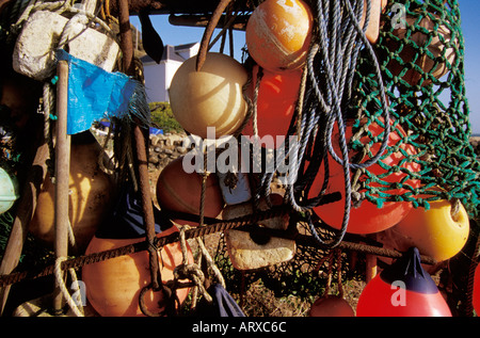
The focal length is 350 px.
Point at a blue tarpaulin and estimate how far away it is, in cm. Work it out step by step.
Location: (100, 95)
Endpoints: (68, 83), (148, 111)
Apparent size = √((148 − 68)² + (111 − 83)²) = 85 px
Actual size ≈ 29.1 cm
Depth = focal length × actual size / apparent size = 350 × 29.1 / 85 = 119.8 cm
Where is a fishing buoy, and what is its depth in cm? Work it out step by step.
Location: (80, 197)
Endpoints: (52, 246), (100, 146)
Apparent size = √((100 − 52)² + (246 − 146)²) = 111 px
Actual size ≈ 43.6 cm
Depth = focal length × actual size / apparent size = 350 × 43.6 / 111 = 137.5 cm
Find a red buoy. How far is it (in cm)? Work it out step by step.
Location: (367, 208)
Endpoints: (338, 228), (402, 129)
Apparent size = √((402 − 338)² + (228 − 129)²) = 118 px
Actual size ≈ 39.6 cm
Depth = focal length × actual size / apparent size = 350 × 39.6 / 118 = 117.5 cm
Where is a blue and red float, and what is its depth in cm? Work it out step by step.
Location: (402, 291)
Endpoints: (360, 296), (437, 288)
Apparent size = √((437 − 360)² + (296 − 288)²) = 77 px
Actual size ≈ 25.4 cm
Depth = focal length × actual size / apparent size = 350 × 25.4 / 77 = 115.5 cm
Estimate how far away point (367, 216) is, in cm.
119.3
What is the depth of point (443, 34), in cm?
119.7
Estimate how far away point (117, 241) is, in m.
1.289
